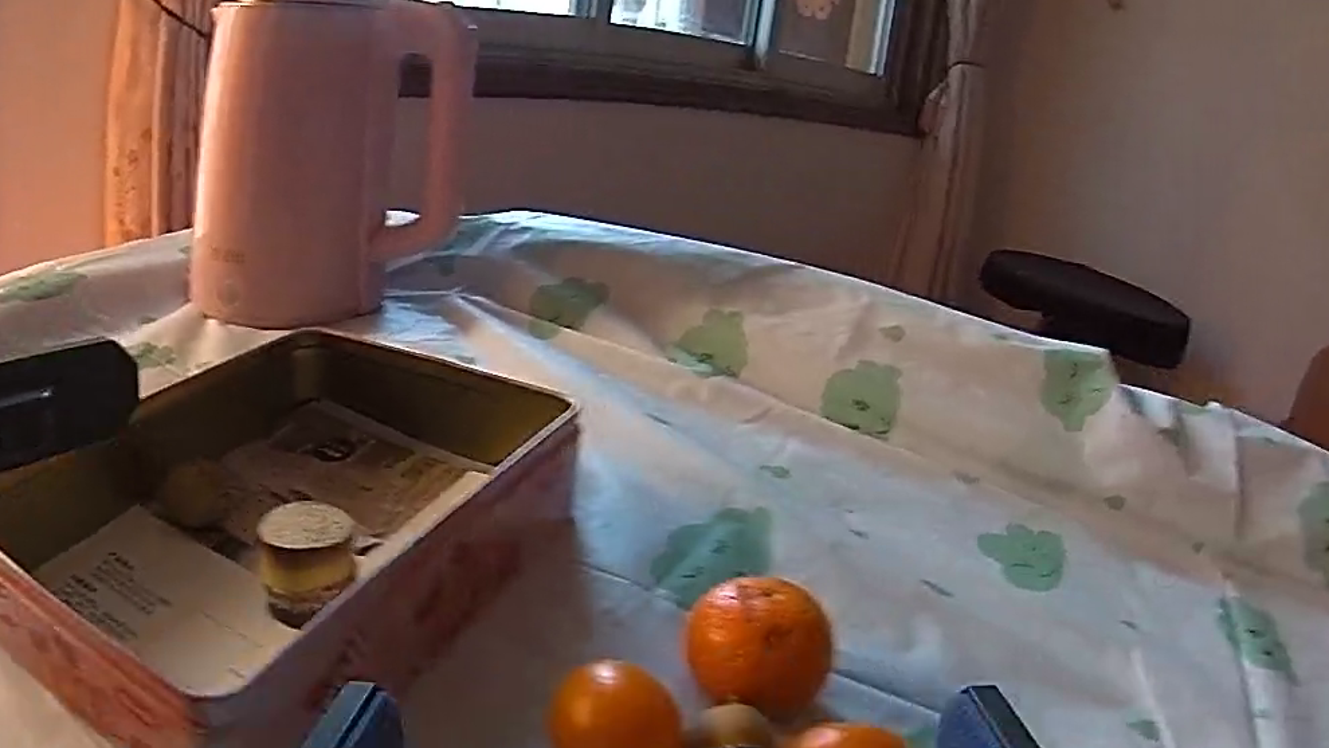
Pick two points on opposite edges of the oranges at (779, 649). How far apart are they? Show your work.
Actual span: about 4.5 cm
Edge pixels: (685, 627), (833, 662)
Span in pixels = sqrt((833 - 685)^2 + (662 - 627)^2) = 152 px
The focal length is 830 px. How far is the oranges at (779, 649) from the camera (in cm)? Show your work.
Depth = focal length * actual span / span in pixels = 830 * 4.5 / 152 = 24.6 cm
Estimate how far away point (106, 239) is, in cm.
91.2
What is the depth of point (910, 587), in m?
0.310
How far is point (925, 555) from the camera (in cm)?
33.8
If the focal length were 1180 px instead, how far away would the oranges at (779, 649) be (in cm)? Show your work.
Depth = focal length * actual span / span in pixels = 1180 * 4.5 / 152 = 34.9 cm
